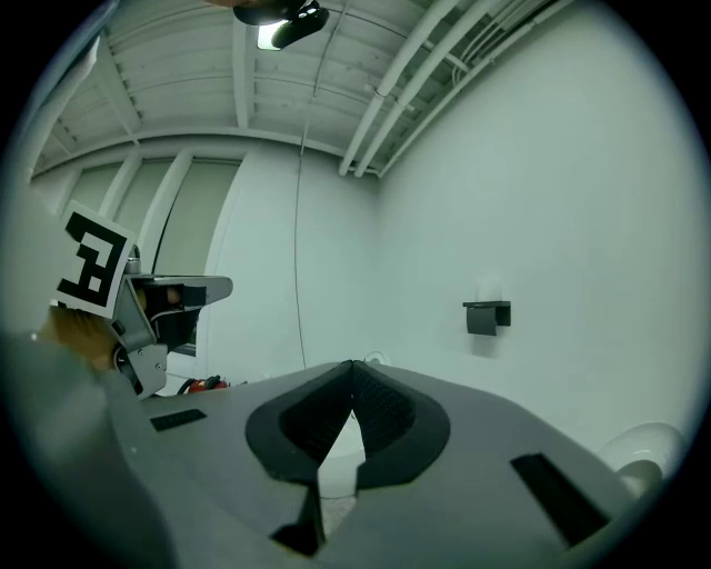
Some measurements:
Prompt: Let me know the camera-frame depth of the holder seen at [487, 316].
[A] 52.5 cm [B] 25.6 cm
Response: A

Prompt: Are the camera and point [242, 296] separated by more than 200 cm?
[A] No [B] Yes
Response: A

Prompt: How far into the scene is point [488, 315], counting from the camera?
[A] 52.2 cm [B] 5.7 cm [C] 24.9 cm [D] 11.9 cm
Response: A

